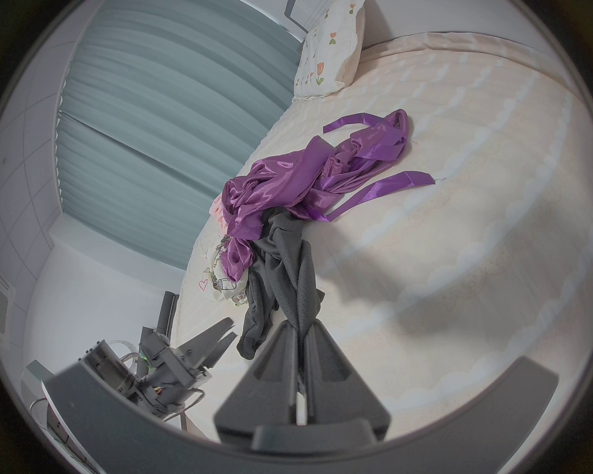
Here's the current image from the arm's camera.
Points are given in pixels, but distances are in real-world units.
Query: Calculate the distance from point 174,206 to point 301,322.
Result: 2.128 metres.
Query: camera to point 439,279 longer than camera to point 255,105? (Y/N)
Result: N.
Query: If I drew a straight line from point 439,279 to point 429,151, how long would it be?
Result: 0.141 metres.
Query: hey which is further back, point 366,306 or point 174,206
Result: Point 174,206.
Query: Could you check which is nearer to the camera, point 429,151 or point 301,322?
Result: Point 301,322.
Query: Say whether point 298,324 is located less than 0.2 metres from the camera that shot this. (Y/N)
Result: Y.
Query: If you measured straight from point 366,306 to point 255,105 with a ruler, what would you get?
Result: 1.524 metres.
